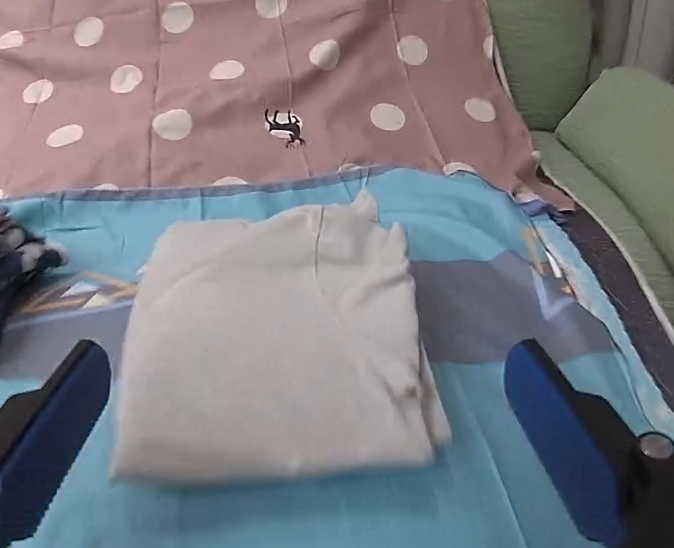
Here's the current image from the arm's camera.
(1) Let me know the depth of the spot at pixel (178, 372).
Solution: 33.5 centimetres.
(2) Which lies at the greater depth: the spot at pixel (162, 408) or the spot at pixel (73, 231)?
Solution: The spot at pixel (73, 231).
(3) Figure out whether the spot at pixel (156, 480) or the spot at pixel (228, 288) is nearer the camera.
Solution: The spot at pixel (156, 480).
